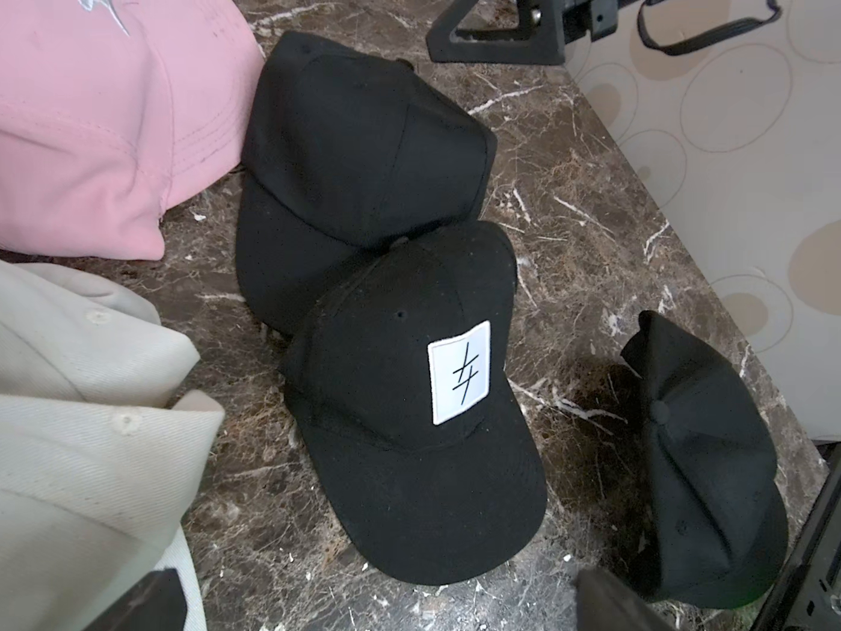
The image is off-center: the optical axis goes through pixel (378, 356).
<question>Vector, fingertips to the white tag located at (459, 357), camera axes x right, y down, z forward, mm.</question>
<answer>(49, -52, 143)</answer>
